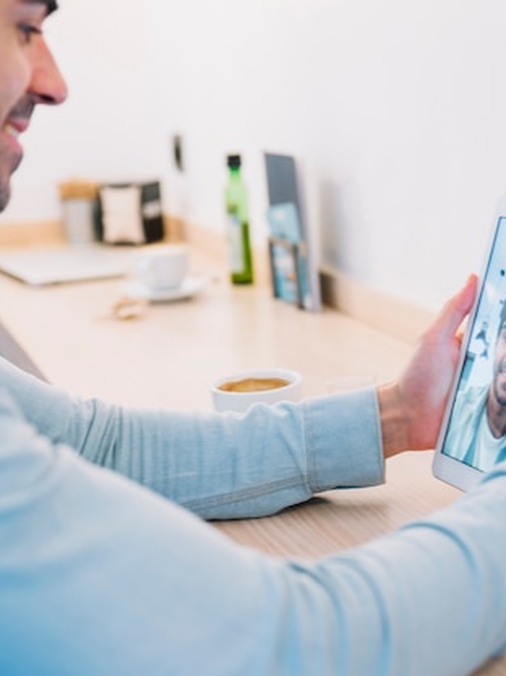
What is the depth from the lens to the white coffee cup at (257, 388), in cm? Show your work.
Edge pixels: (212, 397), (302, 382)
Physical size across the view ≈ 10.2 cm
Apparent size = √((302 − 212)² + (397 − 382)²) = 91 px
Focal length ≈ 930 px
Depth = focal length × physical size / apparent size = 930 × 10.2 / 91 = 104.2 cm
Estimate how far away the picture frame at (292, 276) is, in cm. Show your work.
Edge pixels: (283, 238), (288, 302)
Physical size across the view ≈ 11.7 cm
Apparent size = √((288 − 283)² + (302 − 238)²) = 64 px
Depth = focal length × physical size / apparent size = 930 × 11.7 / 64 = 170.0 cm
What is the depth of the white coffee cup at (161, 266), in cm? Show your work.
Edge pixels: (134, 269), (187, 269)
Physical size across the view ≈ 9.9 cm
Apparent size = 187 − 134 = 53 px
Depth = focal length × physical size / apparent size = 930 × 9.9 / 53 = 173.7 cm
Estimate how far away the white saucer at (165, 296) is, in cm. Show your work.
Edge pixels: (123, 291), (205, 284)
Physical size across the view ≈ 15.6 cm
Apparent size = √((205 − 123)² + (291 − 284)²) = 82 px
Depth = focal length × physical size / apparent size = 930 × 15.6 / 82 = 176.9 cm
